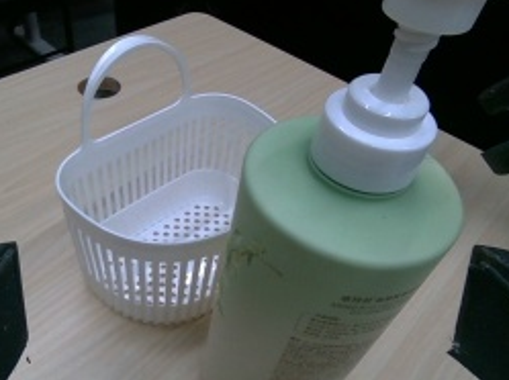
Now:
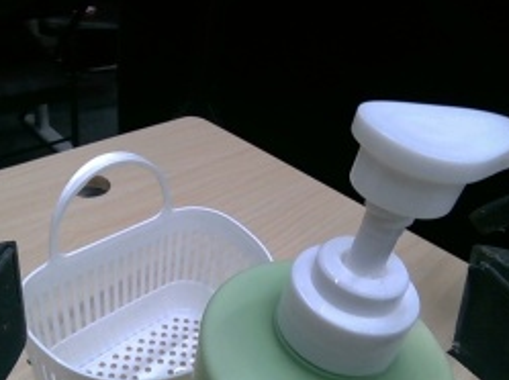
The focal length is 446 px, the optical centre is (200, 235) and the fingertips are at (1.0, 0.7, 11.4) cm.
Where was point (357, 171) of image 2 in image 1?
out of view
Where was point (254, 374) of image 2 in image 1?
[293, 199]
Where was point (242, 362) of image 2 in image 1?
[282, 191]
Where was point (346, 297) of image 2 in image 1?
[375, 121]
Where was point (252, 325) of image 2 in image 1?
[289, 163]
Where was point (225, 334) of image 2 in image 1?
[266, 170]
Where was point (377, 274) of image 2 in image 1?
[401, 101]
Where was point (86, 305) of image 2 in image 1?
[116, 193]
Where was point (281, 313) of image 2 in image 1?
[315, 149]
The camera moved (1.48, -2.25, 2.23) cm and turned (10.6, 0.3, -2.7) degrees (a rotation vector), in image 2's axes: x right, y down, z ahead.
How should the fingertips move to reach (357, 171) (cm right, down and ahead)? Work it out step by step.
Same point in image 1: out of view, so can't triangulate
Estimated depth ≈ 10.1 cm
Right of the camera = (x − centre x) × depth ÷ focal length = (357 − 200) × 10.1 ÷ 446 = 3.6 cm
Down from the camera = (y − centre y) × depth ÷ focal length = (171 − 235) × 10.1 ÷ 446 = -1.4 cm
From the fingertips = (right, down, depth) − fingertips = (3.6, -1.4, 10.1) − (1.0, 0.7, 11.4) = (2.6, -2.1, -1.3) cm
Would the fingertips close on that exact spot? no
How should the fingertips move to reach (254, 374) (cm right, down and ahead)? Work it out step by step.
Same point in image 1: (293, 199)
Lens distortion: small
With the camera's turn undone = (293, 199) rotated by (-10.6, -0.3, 2.7) degrees = (290, 286)
Disparity in y = 286 − 374 = -88 px
Pixels from centre = 286 − 235 = 51 px
Depth = (focal length × move down − pixels from centre × move ahead) ÷ disparity = (446 × (-2.25) − 51 × 2.23) ÷ (-88) = (-1003.5 − 113.73) ÷ (-88) = -1117.23 ÷ (-88) = 12.7 cm
Right of the camera = (x − centre x) × depth ÷ focal length = (254 − 200) × 12.7 ÷ 446 = 1.5 cm
Down from the camera = (y − centre y) × depth ÷ focal length = (374 − 235) × 12.7 ÷ 446 = 4.0 cm
From the fingertips = (right, down, depth) − fingertips = (1.5, 4.0, 12.7) − (1.0, 0.7, 11.4) = (0.5, 3.3, 1.3) cm
Would the fingertips close on that exact spot? no
